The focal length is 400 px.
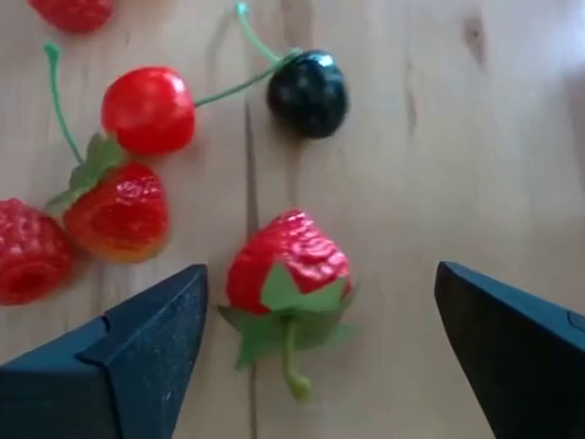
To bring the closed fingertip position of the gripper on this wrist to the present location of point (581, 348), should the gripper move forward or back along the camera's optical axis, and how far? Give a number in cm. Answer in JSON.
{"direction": "back", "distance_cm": 4.9}

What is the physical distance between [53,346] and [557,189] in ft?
0.51

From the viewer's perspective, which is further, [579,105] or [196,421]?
[579,105]

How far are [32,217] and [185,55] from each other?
0.07 metres

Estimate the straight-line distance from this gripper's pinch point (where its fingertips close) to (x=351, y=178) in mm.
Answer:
36

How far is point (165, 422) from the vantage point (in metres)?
0.08

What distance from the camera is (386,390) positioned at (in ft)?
0.39

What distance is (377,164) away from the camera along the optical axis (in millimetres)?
129

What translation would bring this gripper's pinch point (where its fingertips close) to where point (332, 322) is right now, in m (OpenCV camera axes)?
(-0.001, 0.008, -0.011)

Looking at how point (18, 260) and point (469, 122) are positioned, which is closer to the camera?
point (18, 260)

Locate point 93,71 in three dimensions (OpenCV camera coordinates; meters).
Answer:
(-0.061, -0.045, 0.120)

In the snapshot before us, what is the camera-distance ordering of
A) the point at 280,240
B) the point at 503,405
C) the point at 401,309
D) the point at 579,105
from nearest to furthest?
the point at 503,405
the point at 280,240
the point at 401,309
the point at 579,105

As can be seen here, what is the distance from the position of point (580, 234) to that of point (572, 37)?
7.7 cm

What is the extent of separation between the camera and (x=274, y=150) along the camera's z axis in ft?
0.41

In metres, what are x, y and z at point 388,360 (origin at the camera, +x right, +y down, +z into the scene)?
(0.029, 0.042, 0.119)

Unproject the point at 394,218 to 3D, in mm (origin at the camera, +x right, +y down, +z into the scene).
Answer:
(32, 0, 127)

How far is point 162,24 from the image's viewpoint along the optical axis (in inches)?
4.97

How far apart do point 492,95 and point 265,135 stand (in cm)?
8.4

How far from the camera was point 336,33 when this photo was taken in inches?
5.32

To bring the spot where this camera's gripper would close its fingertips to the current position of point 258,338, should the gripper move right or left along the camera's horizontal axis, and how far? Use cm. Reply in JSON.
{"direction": "left", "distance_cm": 1.9}

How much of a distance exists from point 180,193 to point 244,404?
63 mm

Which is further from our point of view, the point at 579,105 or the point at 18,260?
the point at 579,105

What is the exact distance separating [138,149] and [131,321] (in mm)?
51

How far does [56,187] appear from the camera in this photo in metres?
0.11

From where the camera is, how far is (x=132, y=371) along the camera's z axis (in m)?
0.07

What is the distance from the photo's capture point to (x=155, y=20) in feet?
0.41

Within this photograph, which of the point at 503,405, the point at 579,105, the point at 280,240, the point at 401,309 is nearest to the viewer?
the point at 503,405
